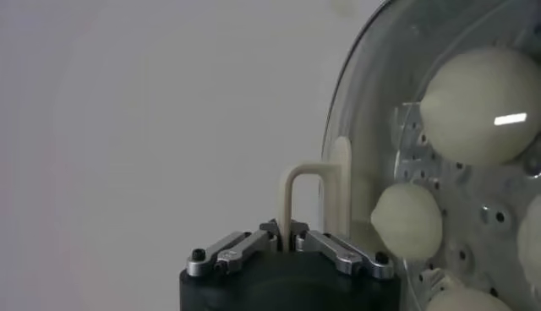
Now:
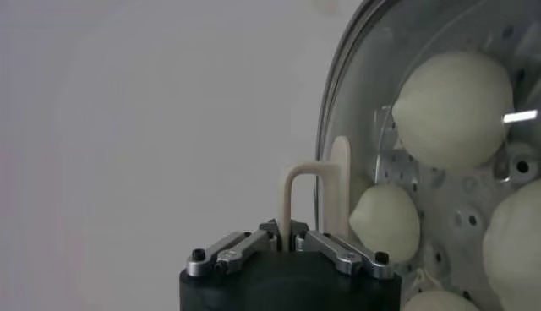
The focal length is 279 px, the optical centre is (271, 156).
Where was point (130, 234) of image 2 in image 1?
[151, 231]
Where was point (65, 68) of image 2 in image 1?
[91, 69]
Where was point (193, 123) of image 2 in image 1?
[213, 123]
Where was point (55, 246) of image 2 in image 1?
[79, 241]
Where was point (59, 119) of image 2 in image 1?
[84, 119]
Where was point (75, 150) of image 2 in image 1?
[99, 149]
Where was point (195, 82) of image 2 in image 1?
[215, 83]
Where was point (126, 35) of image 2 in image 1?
[148, 38]
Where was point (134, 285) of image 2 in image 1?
[154, 280]
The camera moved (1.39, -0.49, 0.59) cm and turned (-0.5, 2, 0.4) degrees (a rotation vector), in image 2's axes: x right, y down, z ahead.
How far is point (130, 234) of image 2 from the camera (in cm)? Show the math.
Match in image 1: (151, 231)
Lens distortion: small
Without the rotation = (151, 231) rotated by (0.5, -2, -0.4) degrees = (140, 230)
Disparity in x = 140 - 130 = 10 px
Pixels from centre = 140 - 271 = -131 px
Depth = (focal length * move right - pixels from centre * move ahead) / disparity = (279 * 1.39 - (-131) * 0.59) / 10 = (387.81 - (-77.29)) / 10 = 465.1 / 10 = 46.5 cm
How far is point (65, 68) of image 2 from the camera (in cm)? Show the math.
Match in image 1: (91, 69)
Lens distortion: small
Without the rotation = (91, 69) rotated by (0.5, -2, -0.4) degrees = (76, 66)
Disparity in x = 76 - 65 = 11 px
Pixels from centre = 76 - 271 = -195 px
Depth = (focal length * move right - pixels from centre * move ahead) / disparity = (279 * 1.39 - (-195) * 0.59) / 11 = (387.81 - (-115.05)) / 11 = 502.86 / 11 = 45.7 cm
